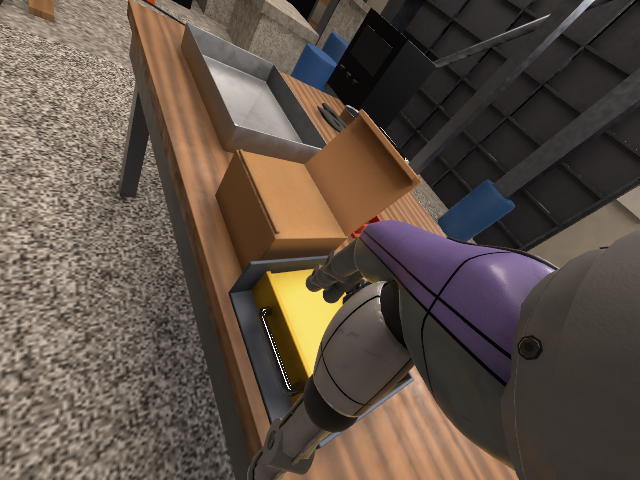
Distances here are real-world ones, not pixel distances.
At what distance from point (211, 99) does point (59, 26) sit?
2.344 m

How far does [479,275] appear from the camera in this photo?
6.4 centimetres

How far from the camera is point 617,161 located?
325.8 cm

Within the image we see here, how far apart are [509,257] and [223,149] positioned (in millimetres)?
774

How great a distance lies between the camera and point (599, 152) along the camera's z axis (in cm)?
336.5

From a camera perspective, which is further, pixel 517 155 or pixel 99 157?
pixel 517 155

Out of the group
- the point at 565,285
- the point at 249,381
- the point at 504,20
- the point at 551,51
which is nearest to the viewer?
the point at 565,285

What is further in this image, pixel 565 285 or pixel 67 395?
pixel 67 395

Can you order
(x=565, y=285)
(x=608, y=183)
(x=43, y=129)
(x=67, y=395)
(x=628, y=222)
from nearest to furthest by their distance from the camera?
(x=565, y=285), (x=67, y=395), (x=43, y=129), (x=608, y=183), (x=628, y=222)

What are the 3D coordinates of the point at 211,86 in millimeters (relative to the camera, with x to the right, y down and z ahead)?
(-304, -430, 782)

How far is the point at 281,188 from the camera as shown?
549 millimetres

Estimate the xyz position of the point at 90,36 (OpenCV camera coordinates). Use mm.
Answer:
(-1785, -1583, 2172)

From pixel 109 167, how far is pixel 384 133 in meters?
1.624

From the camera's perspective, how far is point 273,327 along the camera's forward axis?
451 millimetres

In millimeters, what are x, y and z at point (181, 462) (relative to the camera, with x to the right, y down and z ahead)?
(-480, 772, 968)

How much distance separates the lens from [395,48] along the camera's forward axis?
145.1 cm

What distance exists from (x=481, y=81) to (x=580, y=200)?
7.319 feet

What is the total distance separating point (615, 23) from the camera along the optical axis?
325.1 cm

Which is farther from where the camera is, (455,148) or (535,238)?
(455,148)

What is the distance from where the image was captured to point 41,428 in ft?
2.768

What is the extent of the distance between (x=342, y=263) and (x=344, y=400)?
8.1 centimetres

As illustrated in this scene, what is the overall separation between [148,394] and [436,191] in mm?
4826

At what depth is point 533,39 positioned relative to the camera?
2.189 metres
